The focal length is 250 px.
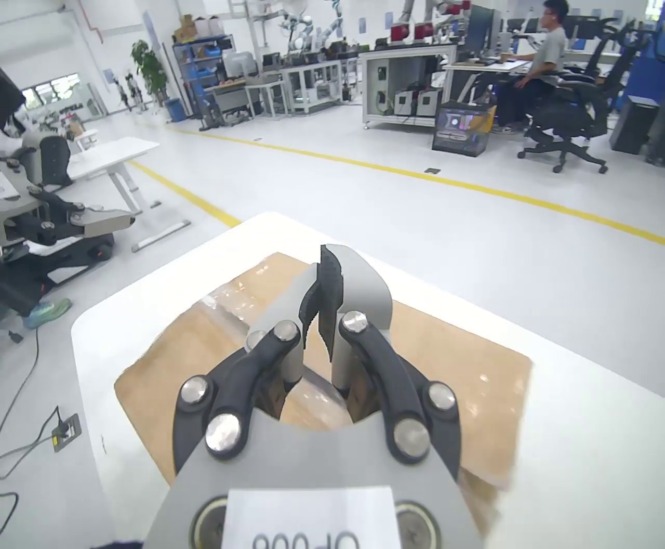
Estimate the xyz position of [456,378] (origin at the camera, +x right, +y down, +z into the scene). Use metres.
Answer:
(0.107, 0.091, 0.197)

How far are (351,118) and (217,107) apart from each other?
105.33 inches

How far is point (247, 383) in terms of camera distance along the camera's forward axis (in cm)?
6.9

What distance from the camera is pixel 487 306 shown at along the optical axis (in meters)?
1.126

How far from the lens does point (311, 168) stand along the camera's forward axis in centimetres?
258.9

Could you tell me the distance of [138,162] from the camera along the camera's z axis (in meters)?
3.711

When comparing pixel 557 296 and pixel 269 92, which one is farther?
pixel 269 92

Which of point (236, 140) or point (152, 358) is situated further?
point (236, 140)

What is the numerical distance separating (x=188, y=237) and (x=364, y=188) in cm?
147.3

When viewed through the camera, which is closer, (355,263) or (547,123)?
(355,263)

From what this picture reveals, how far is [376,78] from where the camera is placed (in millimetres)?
3006

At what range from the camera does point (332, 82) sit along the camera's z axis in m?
4.493

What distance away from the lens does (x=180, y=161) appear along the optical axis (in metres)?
3.411

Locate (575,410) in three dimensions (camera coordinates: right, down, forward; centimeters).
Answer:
(32.9, 18.8, 29.2)

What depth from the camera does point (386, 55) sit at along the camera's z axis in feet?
9.004

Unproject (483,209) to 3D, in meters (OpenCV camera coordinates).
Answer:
(1.099, -0.387, 1.663)

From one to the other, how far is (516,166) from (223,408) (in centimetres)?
273.9

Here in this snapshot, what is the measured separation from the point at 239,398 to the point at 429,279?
135.8 centimetres

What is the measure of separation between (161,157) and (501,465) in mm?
4757

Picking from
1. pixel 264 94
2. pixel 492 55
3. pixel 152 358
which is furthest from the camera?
pixel 264 94

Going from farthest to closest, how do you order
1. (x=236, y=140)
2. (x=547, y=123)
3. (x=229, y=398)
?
(x=236, y=140) > (x=547, y=123) > (x=229, y=398)

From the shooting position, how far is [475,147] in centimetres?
227.7

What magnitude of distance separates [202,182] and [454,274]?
2678mm
